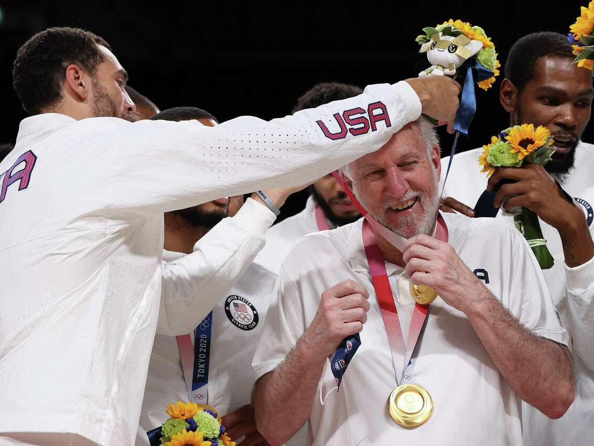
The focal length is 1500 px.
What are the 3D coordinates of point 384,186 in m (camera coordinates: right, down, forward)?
(0.31, -0.13, 5.39)

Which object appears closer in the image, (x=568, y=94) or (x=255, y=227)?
(x=255, y=227)

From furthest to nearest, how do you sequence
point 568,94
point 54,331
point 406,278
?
point 568,94
point 406,278
point 54,331

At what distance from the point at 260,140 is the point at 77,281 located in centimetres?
69

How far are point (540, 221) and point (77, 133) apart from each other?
118 inches

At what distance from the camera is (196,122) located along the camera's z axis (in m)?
4.67

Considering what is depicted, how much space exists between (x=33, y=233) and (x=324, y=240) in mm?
1623

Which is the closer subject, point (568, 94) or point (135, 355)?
point (135, 355)

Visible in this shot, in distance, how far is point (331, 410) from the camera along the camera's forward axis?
502 centimetres

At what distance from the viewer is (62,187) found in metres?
4.40

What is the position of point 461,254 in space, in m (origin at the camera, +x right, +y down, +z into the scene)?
(0.59, 0.11, 5.36)

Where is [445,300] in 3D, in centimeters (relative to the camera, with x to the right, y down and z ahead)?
(47, 25, 476)

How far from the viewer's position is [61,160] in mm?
4512

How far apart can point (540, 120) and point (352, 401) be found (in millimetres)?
2686

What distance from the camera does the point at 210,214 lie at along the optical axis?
262 inches

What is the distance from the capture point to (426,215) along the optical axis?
5.36m

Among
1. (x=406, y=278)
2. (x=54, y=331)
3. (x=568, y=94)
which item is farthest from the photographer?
(x=568, y=94)

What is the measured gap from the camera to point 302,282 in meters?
5.44

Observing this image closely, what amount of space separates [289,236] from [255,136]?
3848mm

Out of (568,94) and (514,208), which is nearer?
(514,208)

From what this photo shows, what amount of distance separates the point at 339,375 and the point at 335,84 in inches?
172

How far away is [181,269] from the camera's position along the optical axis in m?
5.38

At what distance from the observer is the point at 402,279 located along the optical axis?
526 cm
